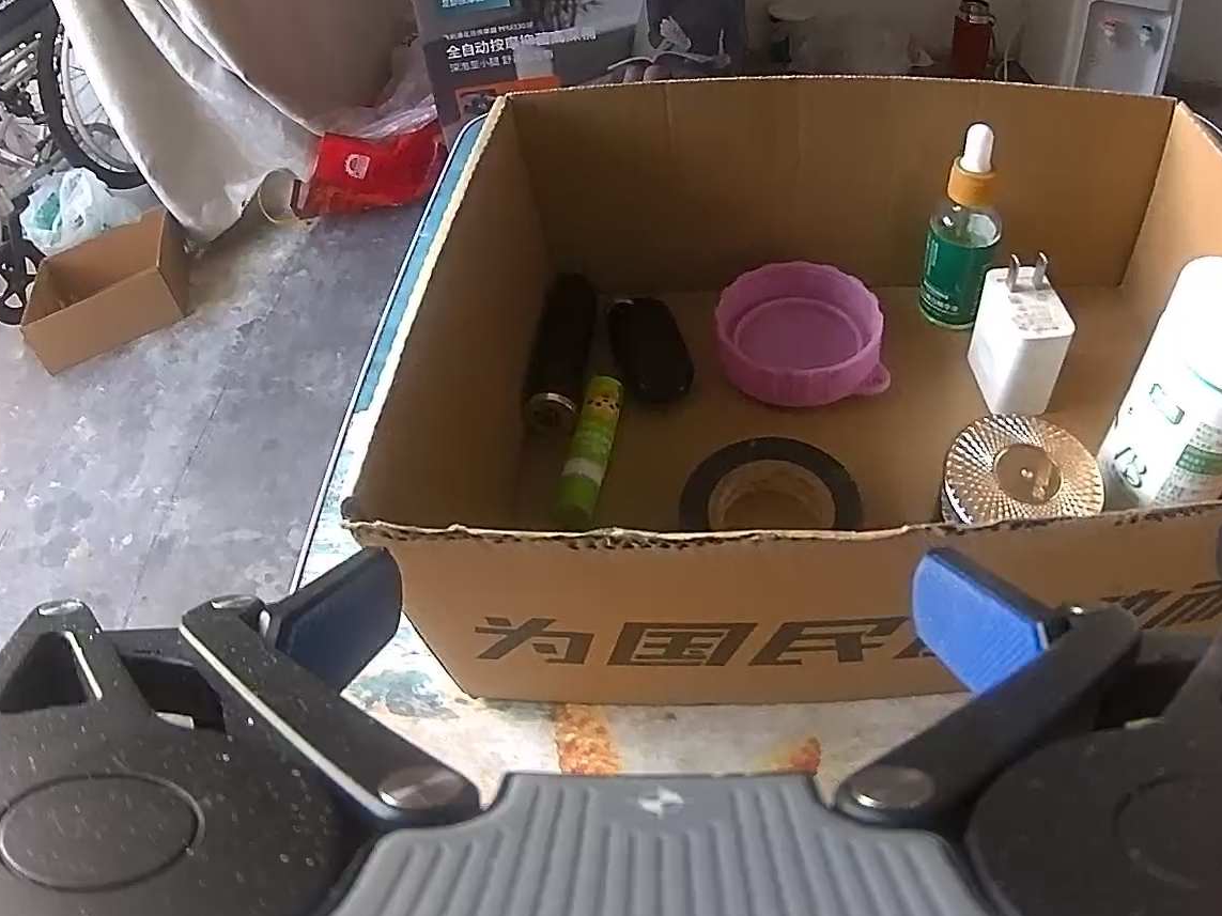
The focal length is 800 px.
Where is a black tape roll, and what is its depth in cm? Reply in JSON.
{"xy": [768, 485], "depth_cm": 30.1}
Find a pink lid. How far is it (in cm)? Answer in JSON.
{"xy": [801, 335], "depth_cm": 36.0}
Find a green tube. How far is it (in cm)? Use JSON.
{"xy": [589, 435], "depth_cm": 32.1}
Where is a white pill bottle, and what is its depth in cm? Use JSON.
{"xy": [1208, 379], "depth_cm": 20.9}
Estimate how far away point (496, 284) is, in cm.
30.6
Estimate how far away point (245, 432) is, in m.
1.008
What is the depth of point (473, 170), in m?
0.281
